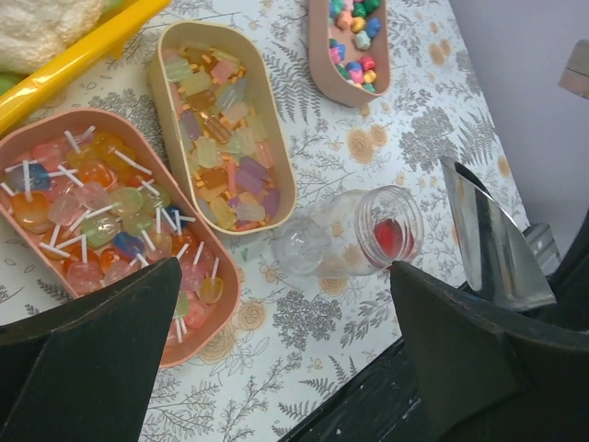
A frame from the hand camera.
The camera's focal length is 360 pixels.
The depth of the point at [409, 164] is 50.5 cm.
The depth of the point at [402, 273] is 13.5 cm.
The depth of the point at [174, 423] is 28.4 cm.
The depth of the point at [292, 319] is 35.9 cm.
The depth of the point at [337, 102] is 44.8 cm.
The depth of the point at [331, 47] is 41.9 cm.
